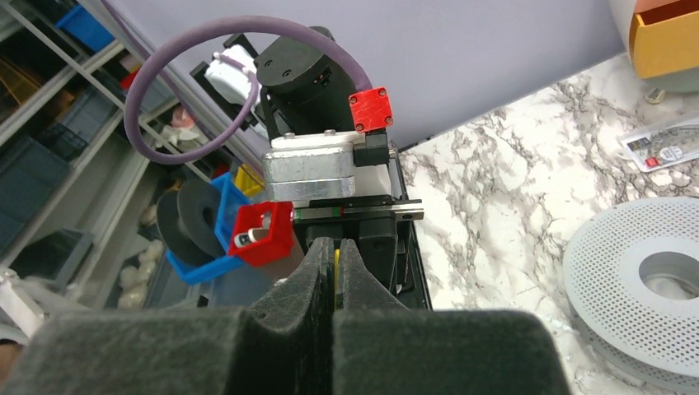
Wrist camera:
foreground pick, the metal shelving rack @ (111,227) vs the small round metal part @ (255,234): The small round metal part
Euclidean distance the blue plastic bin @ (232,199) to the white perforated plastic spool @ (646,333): 0.793 m
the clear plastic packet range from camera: 0.513 m
